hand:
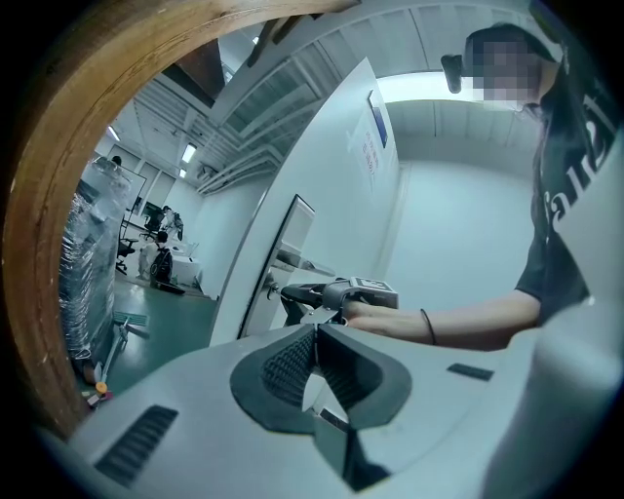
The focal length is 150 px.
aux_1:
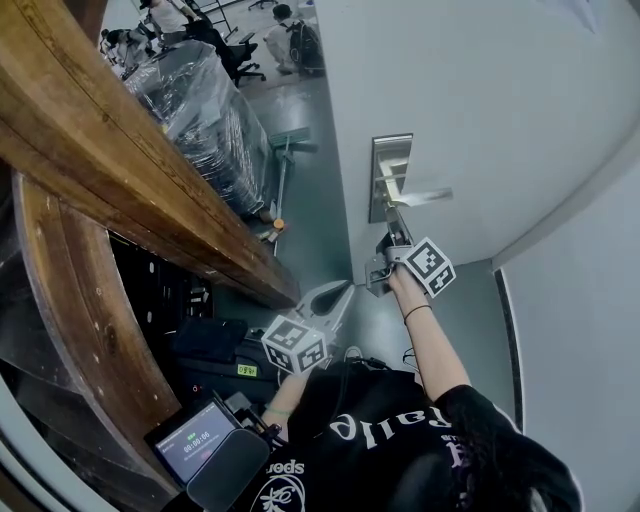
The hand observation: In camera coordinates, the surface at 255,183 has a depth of 9.3 ft.
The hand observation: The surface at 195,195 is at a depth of 12.9 ft.
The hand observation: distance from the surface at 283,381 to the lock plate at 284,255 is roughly 0.8 ft
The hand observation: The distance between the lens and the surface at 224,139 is 6.1 ft.
